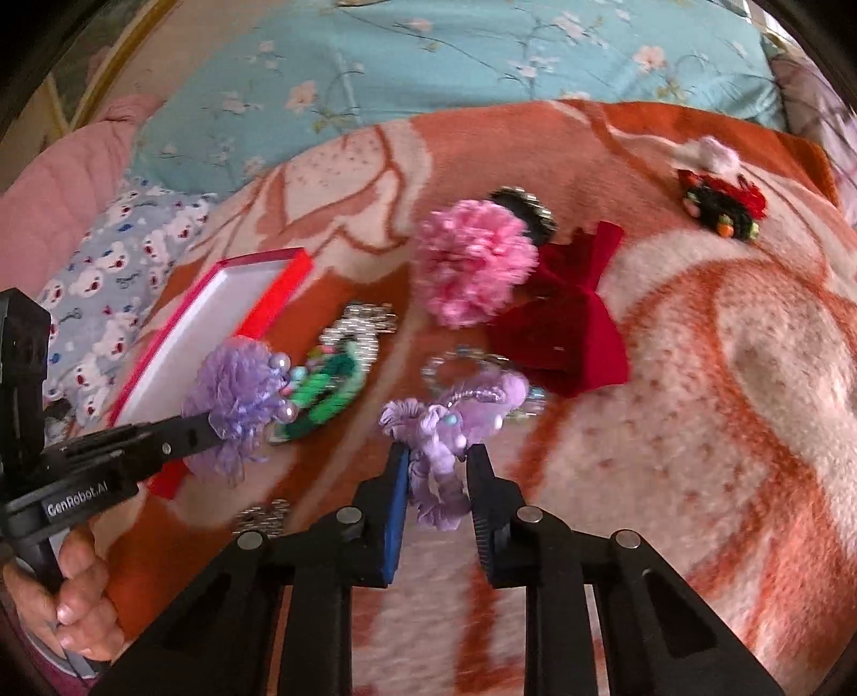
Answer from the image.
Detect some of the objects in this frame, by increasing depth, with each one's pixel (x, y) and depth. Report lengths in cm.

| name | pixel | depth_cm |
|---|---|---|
| silver hair accessory | [534, 403] | 15.6 |
| red velvet bow | [565, 340] | 15.6 |
| silver hair accessory | [269, 520] | 17.9 |
| pink pom-pom hair tie | [470, 256] | 18.7 |
| green hair tie | [345, 364] | 22.4 |
| beaded bracelet | [336, 370] | 22.4 |
| silver hair accessory | [362, 323] | 25.6 |
| red and white box | [243, 295] | 35.0 |

